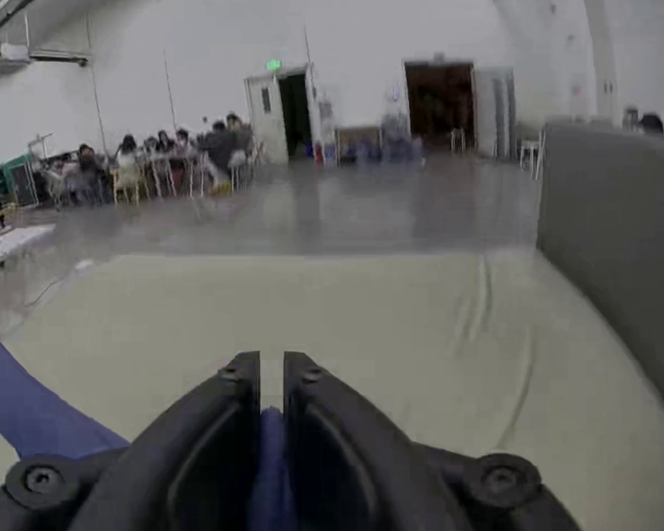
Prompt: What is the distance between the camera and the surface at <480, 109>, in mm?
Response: 5648mm from the camera.

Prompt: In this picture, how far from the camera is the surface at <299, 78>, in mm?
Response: Somewhere near 5904mm.

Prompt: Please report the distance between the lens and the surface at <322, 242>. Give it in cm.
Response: It's 281.5cm away.

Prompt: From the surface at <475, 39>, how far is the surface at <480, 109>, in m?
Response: About 1.624m apart.

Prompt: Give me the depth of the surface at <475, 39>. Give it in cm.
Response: About 519.6cm.

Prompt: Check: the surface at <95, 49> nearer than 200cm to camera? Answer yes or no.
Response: no

